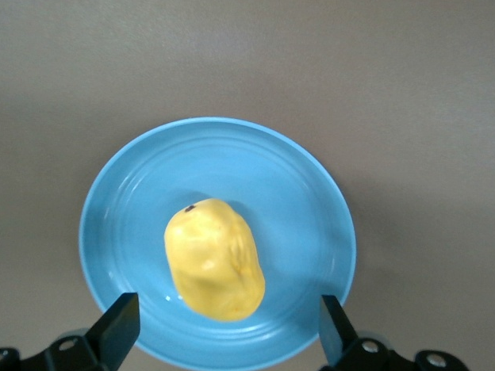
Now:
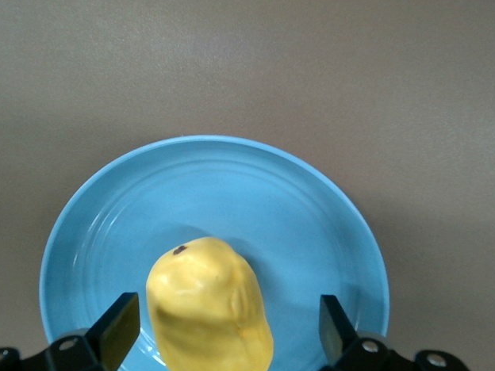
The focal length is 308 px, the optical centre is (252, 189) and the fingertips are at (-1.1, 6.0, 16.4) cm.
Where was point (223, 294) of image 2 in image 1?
[225, 241]
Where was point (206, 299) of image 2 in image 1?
[212, 244]
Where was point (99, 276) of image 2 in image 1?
[124, 233]
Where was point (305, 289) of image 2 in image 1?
[291, 244]
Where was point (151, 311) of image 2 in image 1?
[168, 255]
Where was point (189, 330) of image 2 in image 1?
[199, 269]
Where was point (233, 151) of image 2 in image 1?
[232, 130]
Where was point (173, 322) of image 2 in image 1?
[186, 263]
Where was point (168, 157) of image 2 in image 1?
[178, 135]
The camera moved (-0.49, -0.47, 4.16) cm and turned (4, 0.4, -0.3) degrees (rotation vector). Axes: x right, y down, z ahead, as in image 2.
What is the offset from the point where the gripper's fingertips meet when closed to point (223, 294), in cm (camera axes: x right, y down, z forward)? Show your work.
Same point in image 1: (225, 241)
Lens distortion: small
Without the rotation = (225, 241) rotated by (-4, -0.4, 0.3) degrees = (222, 263)
Disparity in y = 263 − 294 = -31 px
Pixels from centre = 263 − 189 = 74 px
Depth = (focal length × move down − pixels from centre × move ahead) / disparity = (308 × (-0.47) − 74 × 4.16) / (-31) = (-144.76 − 307.84) / (-31) = -452.6 / (-31) = 14.6 cm
Right of the camera = (x − centre x) × depth / focal length = (223 − 252) × 14.6 / 308 = -1.4 cm
Down from the camera = (y − centre y) × depth / focal length = (294 − 189) × 14.6 / 308 = 5.0 cm
From the fingertips = (right, down, depth) − fingertips = (-1.4, 5.0, 14.6) − (-1.1, 6.0, 16.4) = (-0.3, -1.0, -1.8) cm
Between the fingers? maybe
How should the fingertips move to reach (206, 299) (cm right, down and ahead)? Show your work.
Same point in image 1: (212, 244)
Lens distortion: small
Without the rotation = (212, 244) rotated by (-4, -0.4, 0.3) degrees = (209, 266)
Disparity in y = 266 − 299 = -33 px
Pixels from centre = 266 − 189 = 77 px
Depth = (focal length × move down − pixels from centre × move ahead) / disparity = (308 × (-0.47) − 77 × 4.16) / (-33) = (-144.76 − 320.32) / (-33) = -465.08 / (-33) = 14.1 cm
Right of the camera = (x − centre x) × depth / focal length = (206 − 252) × 14.1 / 308 = -2.1 cm
Down from the camera = (y − centre y) × depth / focal length = (299 − 189) × 14.1 / 308 = 5.0 cm
From the fingertips = (right, down, depth) − fingertips = (-2.1, 5.0, 14.1) − (-1.1, 6.0, 16.4) = (-1.0, -1.0, -2.3) cm
Between the fingers? maybe
